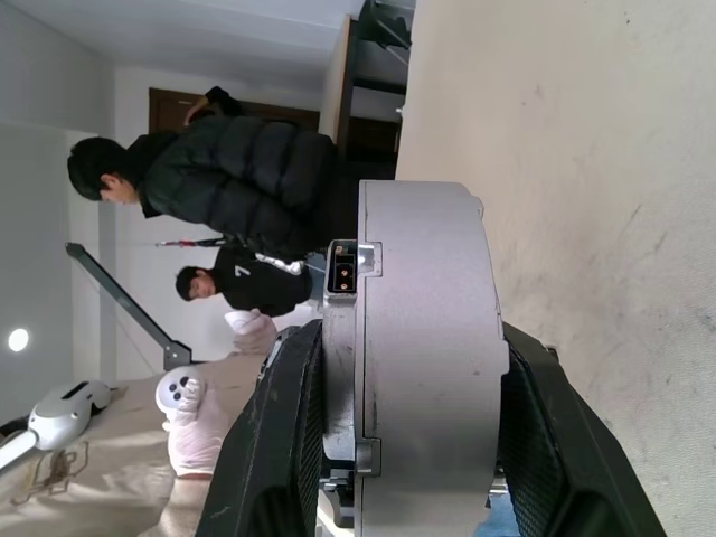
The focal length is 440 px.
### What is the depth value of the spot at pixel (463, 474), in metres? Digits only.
0.075

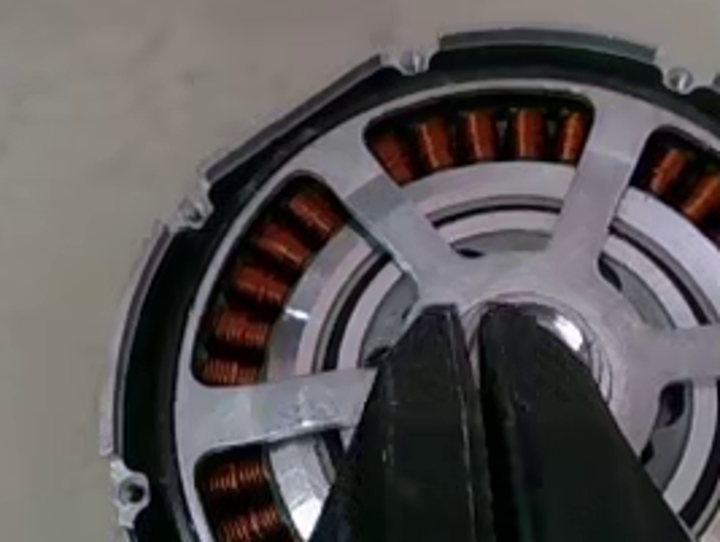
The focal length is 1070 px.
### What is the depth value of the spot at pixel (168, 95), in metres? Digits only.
0.162

